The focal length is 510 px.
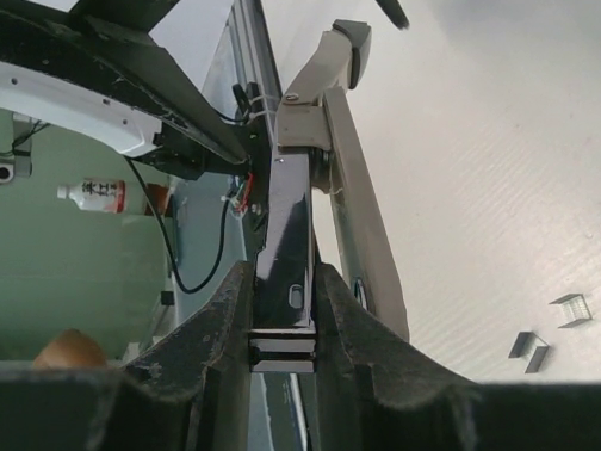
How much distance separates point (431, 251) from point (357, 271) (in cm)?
20.5

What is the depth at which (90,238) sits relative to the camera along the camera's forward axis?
173.6 cm

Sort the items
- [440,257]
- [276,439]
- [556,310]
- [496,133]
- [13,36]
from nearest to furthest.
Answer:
1. [13,36]
2. [556,310]
3. [496,133]
4. [440,257]
5. [276,439]

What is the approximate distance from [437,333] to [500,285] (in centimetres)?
6.1

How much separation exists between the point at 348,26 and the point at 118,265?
5.455ft

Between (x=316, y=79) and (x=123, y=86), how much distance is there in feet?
0.298

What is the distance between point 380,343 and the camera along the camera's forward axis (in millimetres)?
88

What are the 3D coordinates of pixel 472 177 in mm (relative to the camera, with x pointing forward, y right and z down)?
(311, 104, -29)

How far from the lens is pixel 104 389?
33 mm

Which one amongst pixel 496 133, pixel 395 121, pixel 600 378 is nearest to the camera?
pixel 600 378

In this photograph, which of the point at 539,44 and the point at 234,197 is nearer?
the point at 539,44

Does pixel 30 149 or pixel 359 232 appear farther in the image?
pixel 30 149

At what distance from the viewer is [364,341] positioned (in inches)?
3.50

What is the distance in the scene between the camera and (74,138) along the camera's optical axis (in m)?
1.023

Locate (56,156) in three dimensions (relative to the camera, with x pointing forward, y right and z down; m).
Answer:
(1.029, -0.497, -0.140)

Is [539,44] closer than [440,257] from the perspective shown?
Yes

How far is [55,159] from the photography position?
103.4 centimetres

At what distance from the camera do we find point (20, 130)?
0.950 metres

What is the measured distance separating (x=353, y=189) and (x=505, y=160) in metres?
0.162

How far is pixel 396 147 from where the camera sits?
1.261 ft

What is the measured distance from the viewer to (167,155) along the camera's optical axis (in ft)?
1.815

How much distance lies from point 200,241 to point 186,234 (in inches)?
4.16

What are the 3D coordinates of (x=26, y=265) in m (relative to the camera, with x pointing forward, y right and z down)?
(1.688, -0.914, 0.133)
